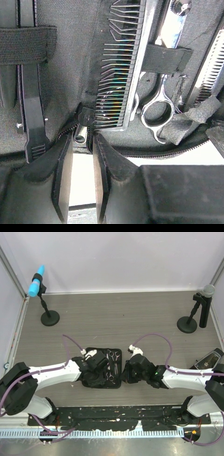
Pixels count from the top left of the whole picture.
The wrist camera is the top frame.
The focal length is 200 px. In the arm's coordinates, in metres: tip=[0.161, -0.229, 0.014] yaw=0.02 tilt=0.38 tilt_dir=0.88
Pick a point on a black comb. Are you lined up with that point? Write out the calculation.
Black comb: at (125, 61)
Spot straight below the gripper: (81, 137)
Gap right in the image ≈ 0.024 m
Gap up in the image ≈ 0.060 m
Image right, in the arm's axes = (cos(yaw), sin(yaw)) = (cos(0.02), sin(0.02)) = (1.000, 0.020)
Image up, in the arm's axes = (-sin(yaw), cos(yaw)) = (-0.020, 1.000)
Move = gap right · image right + gap up · image up = 0.024 · (1.000, 0.020) + 0.060 · (-0.020, 1.000) = (0.023, 0.060) m
Goal = tip + move = (0.161, -0.229) + (0.023, 0.060) = (0.184, -0.169) m
Length of the move = √(0.023² + 0.060²) = 0.064 m
Lined up (within 0.02 m)? 0.064 ≥ 0.02, so no
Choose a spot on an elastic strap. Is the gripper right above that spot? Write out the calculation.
Elastic strap: at (4, 42)
Spot straight below the gripper: (81, 137)
Gap right in the image ≈ -0.036 m
Gap up in the image ≈ 0.078 m
Image right, in the arm's axes = (cos(yaw), sin(yaw)) = (cos(0.02), sin(0.02)) = (1.000, 0.020)
Image up, in the arm's axes = (-sin(yaw), cos(yaw)) = (-0.020, 1.000)
Move = gap right · image right + gap up · image up = -0.036 · (1.000, 0.020) + 0.078 · (-0.020, 1.000) = (-0.038, 0.077) m
Goal = tip + move = (0.161, -0.229) + (-0.038, 0.077) = (0.123, -0.152) m
Length of the move = √((-0.038)² + 0.077²) = 0.086 m
Lined up (within 0.02 m)? 0.086 ≥ 0.02, so no
